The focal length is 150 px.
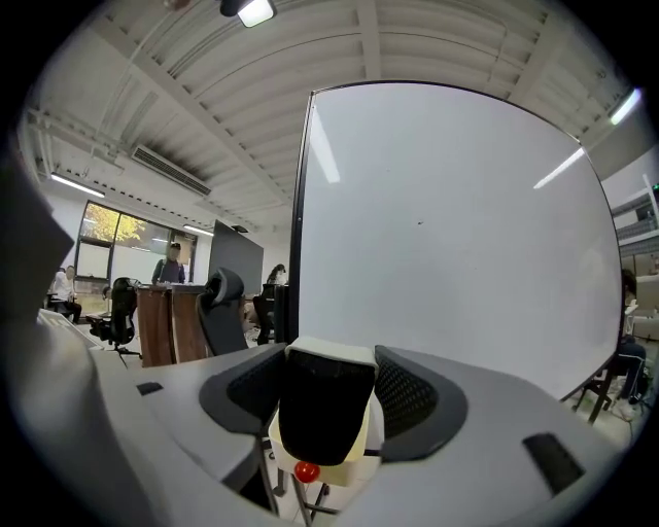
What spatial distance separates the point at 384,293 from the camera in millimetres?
218

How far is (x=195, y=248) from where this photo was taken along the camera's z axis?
3151 mm

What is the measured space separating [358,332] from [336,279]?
8.8cm

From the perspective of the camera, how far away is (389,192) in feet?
0.776

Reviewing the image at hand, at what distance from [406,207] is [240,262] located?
1.658m

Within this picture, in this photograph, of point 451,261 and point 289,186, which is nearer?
point 451,261

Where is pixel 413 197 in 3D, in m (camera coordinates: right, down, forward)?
(0.136, -0.108, 0.226)

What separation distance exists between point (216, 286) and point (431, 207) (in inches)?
30.78

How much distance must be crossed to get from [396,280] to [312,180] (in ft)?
0.764

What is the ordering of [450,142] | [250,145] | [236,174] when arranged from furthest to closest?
[236,174], [250,145], [450,142]

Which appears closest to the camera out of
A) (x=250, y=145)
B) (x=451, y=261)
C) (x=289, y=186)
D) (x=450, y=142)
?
(x=451, y=261)

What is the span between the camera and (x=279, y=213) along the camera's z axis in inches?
133.70

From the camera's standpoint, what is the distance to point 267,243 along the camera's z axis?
3.465 metres

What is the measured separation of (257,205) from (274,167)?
1.109 m

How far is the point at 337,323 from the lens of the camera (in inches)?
8.96

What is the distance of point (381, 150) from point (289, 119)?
1953mm

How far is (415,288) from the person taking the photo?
0.208m

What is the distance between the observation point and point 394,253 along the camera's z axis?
0.222m

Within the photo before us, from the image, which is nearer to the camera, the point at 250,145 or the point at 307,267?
the point at 307,267

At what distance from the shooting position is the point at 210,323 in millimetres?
450

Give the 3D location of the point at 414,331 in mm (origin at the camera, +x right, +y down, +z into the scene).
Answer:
(122, 100, 199)

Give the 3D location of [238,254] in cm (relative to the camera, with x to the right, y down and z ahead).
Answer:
(-94.7, -8.5, 146.2)

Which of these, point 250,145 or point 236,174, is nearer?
point 250,145
